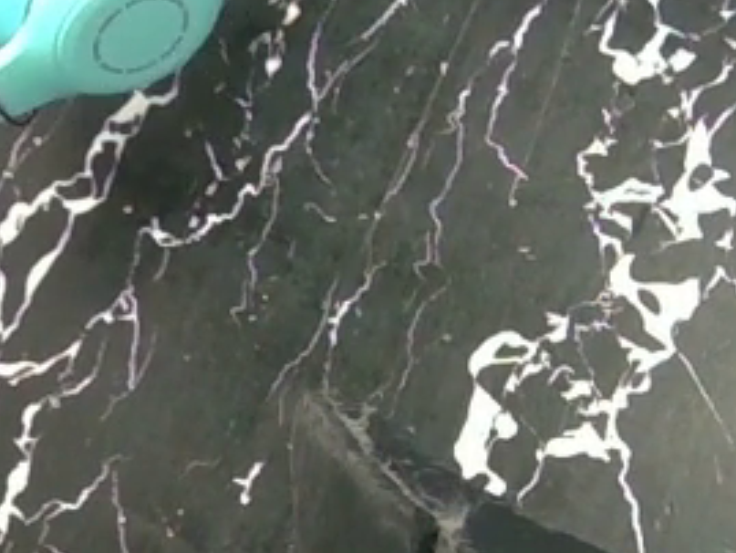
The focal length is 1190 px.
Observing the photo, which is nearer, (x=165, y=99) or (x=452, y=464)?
(x=452, y=464)

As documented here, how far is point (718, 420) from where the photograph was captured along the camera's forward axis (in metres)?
0.387

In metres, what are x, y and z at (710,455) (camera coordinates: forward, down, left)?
(0.384, 0.054, -0.099)

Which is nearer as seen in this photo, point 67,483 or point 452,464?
point 452,464

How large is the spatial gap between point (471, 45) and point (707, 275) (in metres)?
0.117

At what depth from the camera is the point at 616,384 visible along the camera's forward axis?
39.9 cm

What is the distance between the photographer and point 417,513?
103 mm

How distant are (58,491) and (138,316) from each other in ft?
0.249

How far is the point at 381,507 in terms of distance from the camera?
0.108 meters

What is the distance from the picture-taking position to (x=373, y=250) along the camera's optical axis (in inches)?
17.23

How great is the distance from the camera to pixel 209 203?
0.467m

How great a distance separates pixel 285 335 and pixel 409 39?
120mm

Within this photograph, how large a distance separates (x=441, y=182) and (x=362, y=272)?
42 millimetres

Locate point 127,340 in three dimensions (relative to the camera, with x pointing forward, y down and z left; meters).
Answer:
(0.462, 0.025, 0.095)

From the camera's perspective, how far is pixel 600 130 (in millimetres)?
423

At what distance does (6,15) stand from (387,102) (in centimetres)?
15.1

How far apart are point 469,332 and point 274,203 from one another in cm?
9.1

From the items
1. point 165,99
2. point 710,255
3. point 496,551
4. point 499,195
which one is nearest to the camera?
point 496,551

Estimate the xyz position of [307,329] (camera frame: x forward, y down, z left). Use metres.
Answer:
(0.438, 0.019, 0.023)

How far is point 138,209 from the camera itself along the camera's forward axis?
477mm

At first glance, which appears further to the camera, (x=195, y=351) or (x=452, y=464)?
(x=195, y=351)

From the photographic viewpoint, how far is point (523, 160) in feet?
1.407

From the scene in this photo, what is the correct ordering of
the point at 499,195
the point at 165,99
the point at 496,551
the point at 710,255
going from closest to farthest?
the point at 496,551
the point at 710,255
the point at 499,195
the point at 165,99
